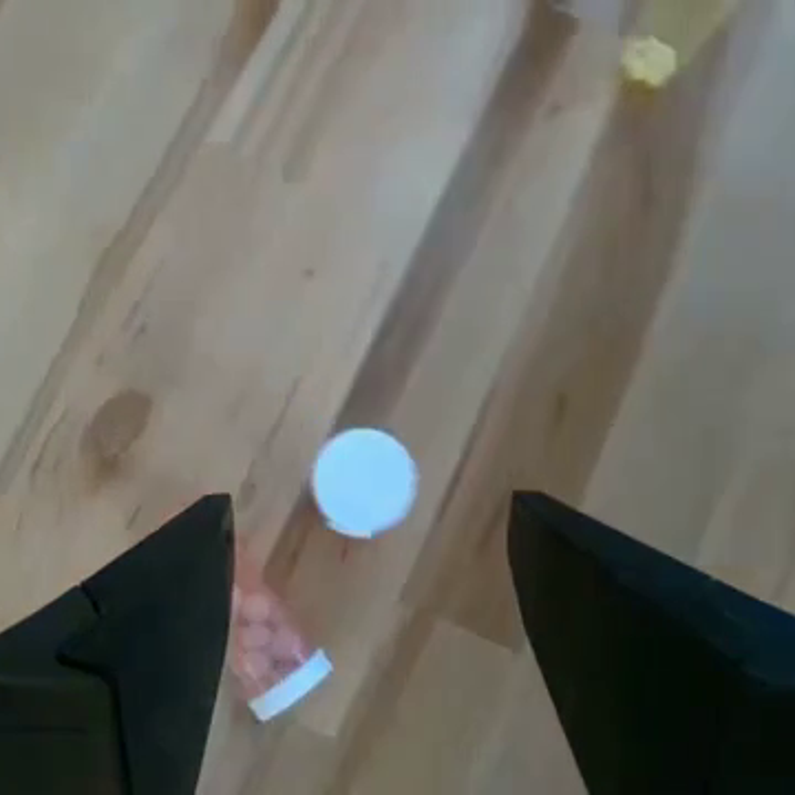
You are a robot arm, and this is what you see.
Suppose the picture is rotated 270 degrees counterclockwise. Is the pink bottle at (x=268, y=648) then in the top or bottom half? top
When adding a border on one side to centre the pink bottle at (x=268, y=648), which side is left without a border, left or right? right
